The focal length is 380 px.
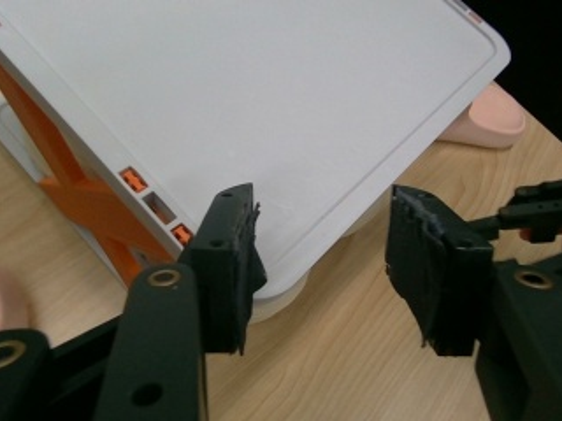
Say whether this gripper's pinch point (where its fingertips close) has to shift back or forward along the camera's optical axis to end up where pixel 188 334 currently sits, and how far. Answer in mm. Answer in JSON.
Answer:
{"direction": "back", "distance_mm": 53}

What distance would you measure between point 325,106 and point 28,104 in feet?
0.410

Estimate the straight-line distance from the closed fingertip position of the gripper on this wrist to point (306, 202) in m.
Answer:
0.034

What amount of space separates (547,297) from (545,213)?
26.1cm

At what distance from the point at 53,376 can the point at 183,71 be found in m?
0.126

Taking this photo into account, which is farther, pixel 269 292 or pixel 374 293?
pixel 374 293

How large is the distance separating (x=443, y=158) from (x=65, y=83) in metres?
0.395

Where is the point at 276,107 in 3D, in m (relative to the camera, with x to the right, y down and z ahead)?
(-0.002, -0.043, 0.161)

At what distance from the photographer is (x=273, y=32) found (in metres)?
0.179

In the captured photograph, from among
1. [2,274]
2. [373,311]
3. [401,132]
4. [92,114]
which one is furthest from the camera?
[373,311]

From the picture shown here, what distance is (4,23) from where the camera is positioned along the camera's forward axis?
140 mm

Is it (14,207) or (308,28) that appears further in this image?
(14,207)

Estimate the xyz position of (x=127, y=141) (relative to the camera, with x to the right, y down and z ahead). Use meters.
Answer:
(-0.054, -0.025, 0.135)

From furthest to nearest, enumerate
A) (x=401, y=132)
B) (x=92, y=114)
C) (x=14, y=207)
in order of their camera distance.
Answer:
(x=14, y=207)
(x=401, y=132)
(x=92, y=114)

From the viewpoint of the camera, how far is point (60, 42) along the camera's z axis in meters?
0.144

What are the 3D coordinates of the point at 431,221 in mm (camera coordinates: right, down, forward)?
(34, 3, 86)

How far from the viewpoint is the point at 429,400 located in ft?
0.987

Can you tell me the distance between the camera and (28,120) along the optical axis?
166 mm

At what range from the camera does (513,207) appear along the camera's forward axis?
0.950 ft

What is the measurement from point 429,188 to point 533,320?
0.367 meters

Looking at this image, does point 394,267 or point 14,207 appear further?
point 14,207

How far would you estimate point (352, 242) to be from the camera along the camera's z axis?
0.346 meters

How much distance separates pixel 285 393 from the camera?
273 mm

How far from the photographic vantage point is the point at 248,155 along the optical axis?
14.6 centimetres

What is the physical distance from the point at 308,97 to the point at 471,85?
10.2 centimetres

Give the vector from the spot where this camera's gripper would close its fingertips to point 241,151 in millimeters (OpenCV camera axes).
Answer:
(-26, -25, 35)

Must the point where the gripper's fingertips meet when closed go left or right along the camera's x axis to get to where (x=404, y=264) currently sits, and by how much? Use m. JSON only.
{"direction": "right", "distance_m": 0.021}
